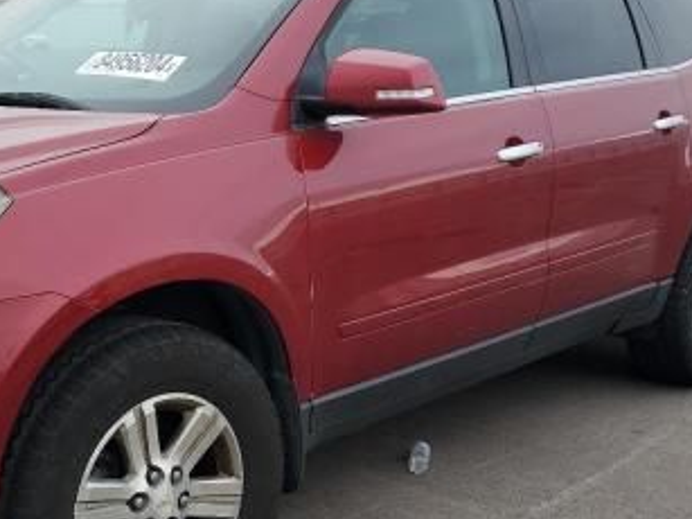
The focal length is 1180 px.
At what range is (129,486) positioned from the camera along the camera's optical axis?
2.48 meters

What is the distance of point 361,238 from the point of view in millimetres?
3104

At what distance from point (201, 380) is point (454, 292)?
3.68 feet

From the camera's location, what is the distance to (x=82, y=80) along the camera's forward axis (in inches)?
123

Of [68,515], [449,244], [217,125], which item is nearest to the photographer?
[68,515]

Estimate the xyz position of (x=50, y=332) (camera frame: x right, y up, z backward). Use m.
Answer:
(-0.58, -0.14, -2.28)

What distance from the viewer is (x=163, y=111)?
111 inches

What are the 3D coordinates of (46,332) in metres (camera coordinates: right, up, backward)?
(-0.59, -0.14, -2.27)

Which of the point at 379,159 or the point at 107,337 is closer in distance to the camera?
the point at 107,337

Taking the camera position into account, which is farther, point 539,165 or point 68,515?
point 539,165

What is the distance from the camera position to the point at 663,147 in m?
4.48

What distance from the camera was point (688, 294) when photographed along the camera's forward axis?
4.81 m

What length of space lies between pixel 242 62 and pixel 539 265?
4.48ft

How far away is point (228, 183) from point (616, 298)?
6.92ft

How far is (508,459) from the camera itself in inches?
162

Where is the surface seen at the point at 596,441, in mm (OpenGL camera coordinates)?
(897, -659, -4360)

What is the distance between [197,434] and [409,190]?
3.25 ft

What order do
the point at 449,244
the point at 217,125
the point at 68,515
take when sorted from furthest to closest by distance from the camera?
the point at 449,244 → the point at 217,125 → the point at 68,515

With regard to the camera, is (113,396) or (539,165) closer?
(113,396)

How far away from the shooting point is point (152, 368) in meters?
2.48

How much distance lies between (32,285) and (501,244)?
179 centimetres

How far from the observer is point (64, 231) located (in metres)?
2.36

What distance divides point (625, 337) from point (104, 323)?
3112 millimetres
